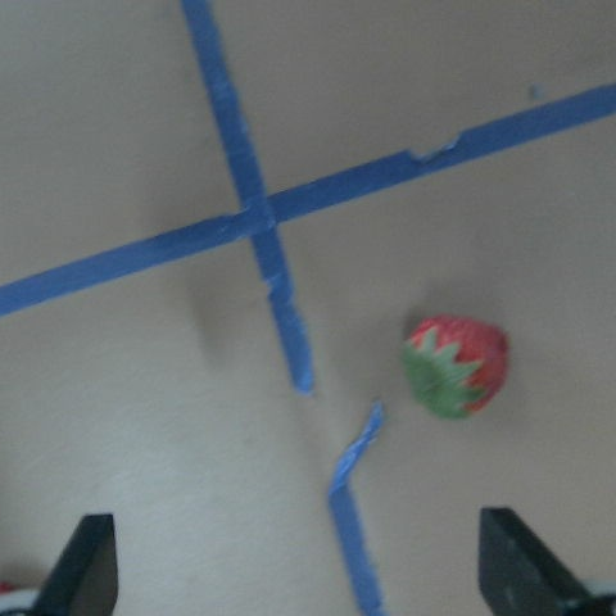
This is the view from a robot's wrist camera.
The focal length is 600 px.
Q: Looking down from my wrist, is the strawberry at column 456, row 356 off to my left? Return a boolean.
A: False
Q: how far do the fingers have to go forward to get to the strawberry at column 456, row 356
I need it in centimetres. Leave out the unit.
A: 2.0
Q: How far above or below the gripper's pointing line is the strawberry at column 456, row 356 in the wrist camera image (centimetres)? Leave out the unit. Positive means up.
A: 4.2
